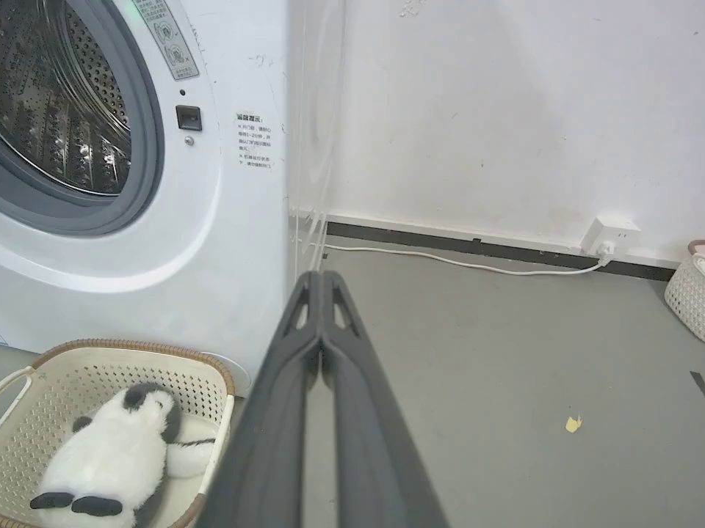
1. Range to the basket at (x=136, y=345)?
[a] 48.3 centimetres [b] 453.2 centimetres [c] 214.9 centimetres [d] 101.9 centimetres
[a]
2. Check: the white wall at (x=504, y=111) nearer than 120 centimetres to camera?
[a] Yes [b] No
[a]
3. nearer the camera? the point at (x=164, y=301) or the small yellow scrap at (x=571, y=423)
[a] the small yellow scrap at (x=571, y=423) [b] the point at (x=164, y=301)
[b]
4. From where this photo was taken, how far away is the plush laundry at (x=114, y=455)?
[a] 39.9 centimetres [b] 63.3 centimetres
[a]
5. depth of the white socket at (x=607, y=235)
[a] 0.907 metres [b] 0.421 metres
[a]
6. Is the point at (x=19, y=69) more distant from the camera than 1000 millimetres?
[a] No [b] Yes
[a]
